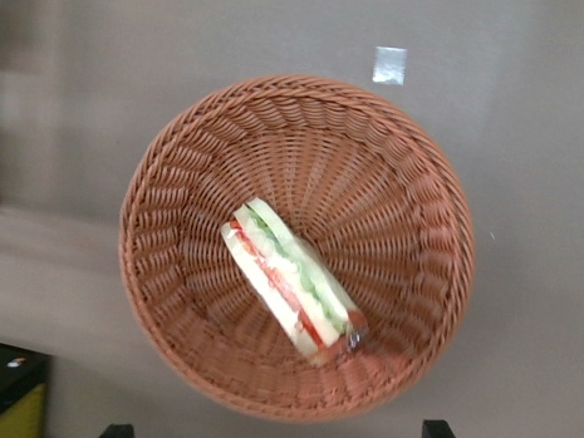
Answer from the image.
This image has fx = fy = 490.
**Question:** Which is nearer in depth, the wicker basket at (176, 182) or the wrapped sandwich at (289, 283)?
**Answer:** Closer: the wrapped sandwich

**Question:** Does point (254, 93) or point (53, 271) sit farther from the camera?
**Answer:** The farther one is point (53, 271).

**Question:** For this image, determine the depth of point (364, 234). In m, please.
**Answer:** Maybe 0.44 m.

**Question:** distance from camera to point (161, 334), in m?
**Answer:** About 0.43 m from the camera.

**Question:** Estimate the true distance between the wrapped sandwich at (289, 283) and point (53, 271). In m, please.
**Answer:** ~0.26 m

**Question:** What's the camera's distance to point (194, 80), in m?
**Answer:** 0.45 m from the camera.

